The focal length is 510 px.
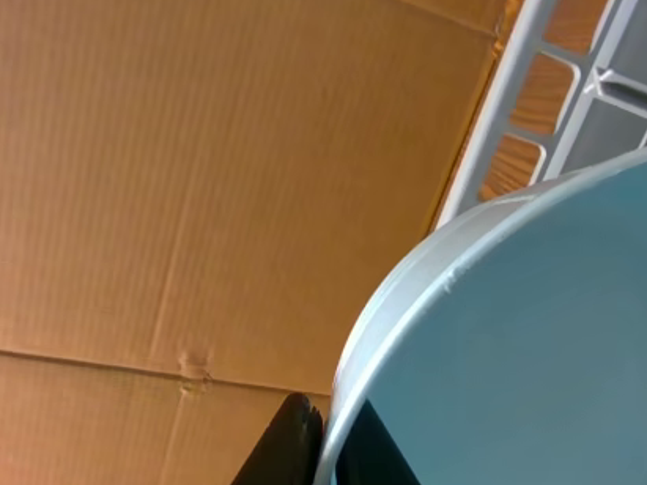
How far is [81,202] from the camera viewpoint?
1.341 ft

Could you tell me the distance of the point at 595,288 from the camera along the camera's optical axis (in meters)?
0.126

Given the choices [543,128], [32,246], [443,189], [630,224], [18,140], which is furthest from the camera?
[443,189]

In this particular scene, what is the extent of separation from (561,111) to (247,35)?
0.795 ft

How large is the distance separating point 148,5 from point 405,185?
9.93 inches

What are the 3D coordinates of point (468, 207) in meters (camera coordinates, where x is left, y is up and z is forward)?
(-0.071, 0.018, 0.253)

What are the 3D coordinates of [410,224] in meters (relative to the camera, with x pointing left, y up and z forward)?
(-0.080, 0.017, 0.477)

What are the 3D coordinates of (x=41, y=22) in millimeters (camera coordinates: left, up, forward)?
(200, 156, 356)

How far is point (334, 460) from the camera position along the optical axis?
70 mm

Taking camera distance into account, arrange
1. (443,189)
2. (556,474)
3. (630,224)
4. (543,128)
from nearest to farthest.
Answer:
(630,224) → (556,474) → (543,128) → (443,189)

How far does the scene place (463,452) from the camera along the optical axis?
13.4cm

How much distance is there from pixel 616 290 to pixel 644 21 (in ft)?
0.569

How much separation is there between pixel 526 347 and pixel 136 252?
370mm

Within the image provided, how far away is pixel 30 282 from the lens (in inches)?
16.71

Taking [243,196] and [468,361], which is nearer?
[468,361]

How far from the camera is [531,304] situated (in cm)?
12.6

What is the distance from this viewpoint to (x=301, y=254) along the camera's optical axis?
467 millimetres

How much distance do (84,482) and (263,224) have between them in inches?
12.86

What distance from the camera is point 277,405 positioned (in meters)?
0.525

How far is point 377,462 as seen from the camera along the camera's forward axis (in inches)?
2.60

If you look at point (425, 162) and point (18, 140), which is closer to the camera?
point (18, 140)

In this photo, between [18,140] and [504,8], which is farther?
[504,8]

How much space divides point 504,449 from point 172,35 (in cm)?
35.7
